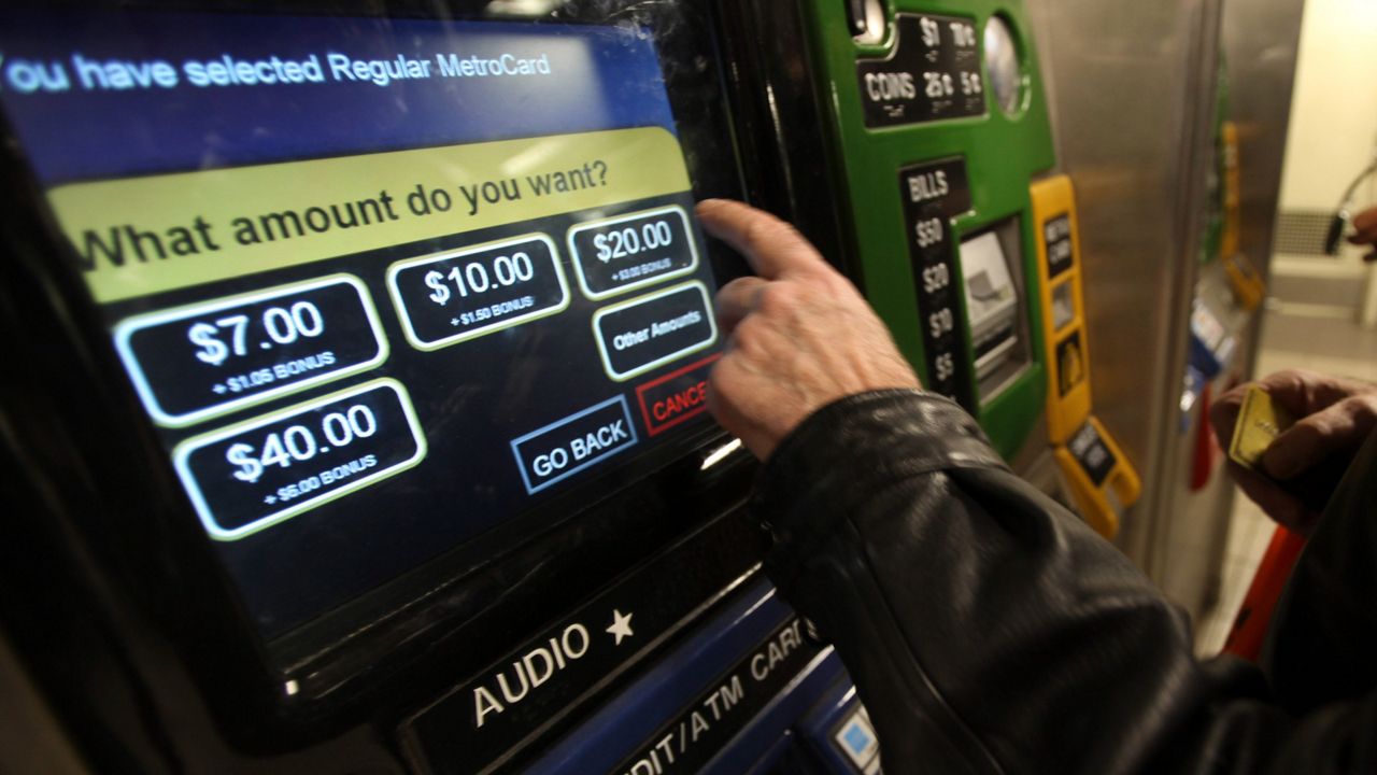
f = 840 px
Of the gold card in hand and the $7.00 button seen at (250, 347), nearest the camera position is the $7.00 button.
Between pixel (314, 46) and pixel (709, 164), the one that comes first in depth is pixel (314, 46).
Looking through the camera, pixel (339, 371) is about 10.9 in away.
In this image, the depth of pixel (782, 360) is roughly 13.0 in.
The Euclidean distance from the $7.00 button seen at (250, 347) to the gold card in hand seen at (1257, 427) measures 21.8 in.
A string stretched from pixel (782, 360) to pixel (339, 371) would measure 6.3 in.
